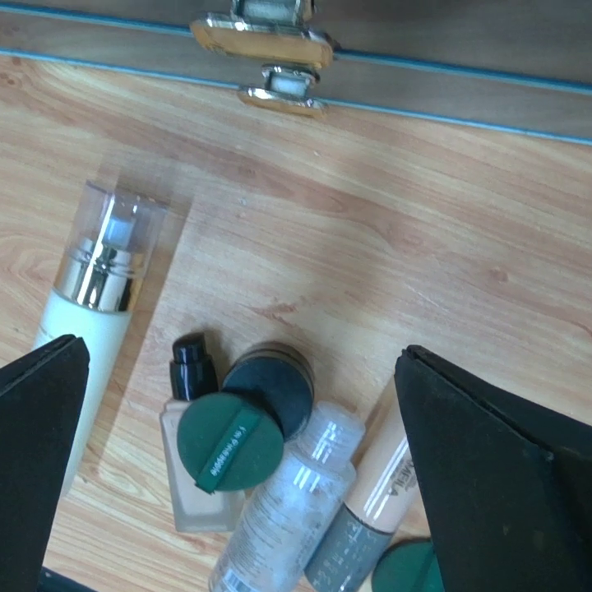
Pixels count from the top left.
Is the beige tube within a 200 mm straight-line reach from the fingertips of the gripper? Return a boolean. True
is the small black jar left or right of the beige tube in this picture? Left.
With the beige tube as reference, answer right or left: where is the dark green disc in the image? Left.
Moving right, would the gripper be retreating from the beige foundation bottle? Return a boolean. True
